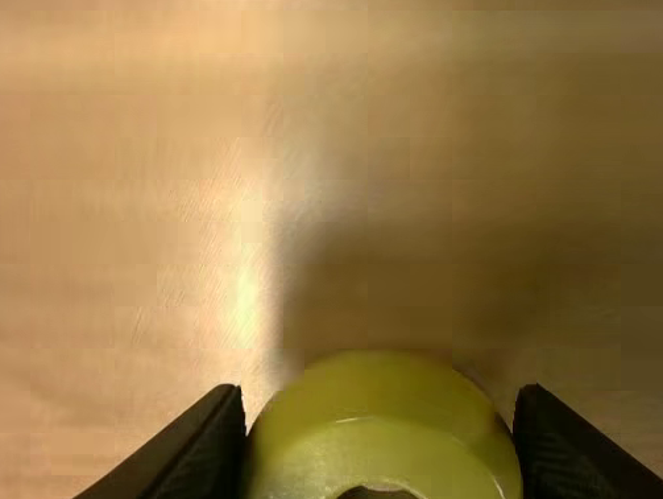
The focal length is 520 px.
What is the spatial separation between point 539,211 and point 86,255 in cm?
9.6

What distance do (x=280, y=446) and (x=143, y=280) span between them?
54 mm

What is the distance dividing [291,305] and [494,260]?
44 millimetres

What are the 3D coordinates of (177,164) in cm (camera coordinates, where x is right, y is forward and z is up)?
(-3.1, 10.7, 1.7)

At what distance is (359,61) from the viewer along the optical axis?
0.097 m

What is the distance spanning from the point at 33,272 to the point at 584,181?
4.64 inches

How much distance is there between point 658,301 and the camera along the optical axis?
10.1 centimetres

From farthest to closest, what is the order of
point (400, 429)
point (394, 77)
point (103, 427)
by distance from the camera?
point (103, 427) > point (394, 77) > point (400, 429)

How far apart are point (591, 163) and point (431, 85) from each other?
34 mm

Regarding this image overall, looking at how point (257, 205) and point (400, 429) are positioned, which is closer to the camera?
point (400, 429)

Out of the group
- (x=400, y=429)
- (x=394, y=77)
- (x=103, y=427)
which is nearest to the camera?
(x=400, y=429)

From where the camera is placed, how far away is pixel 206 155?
10.6 cm

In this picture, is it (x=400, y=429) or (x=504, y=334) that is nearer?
(x=400, y=429)

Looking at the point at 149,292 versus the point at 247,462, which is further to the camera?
the point at 149,292

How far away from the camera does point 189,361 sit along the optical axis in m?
0.118

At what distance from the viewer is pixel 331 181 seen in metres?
0.104

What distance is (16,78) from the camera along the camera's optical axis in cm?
10.7

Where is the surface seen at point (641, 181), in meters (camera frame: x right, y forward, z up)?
(0.060, 0.096, 0.013)

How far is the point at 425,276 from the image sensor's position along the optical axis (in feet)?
0.348

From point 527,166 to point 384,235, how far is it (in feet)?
0.103

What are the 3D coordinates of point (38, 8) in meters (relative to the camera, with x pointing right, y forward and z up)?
(-0.057, 0.103, 0.047)

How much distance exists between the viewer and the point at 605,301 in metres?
0.102

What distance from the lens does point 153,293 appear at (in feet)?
0.378
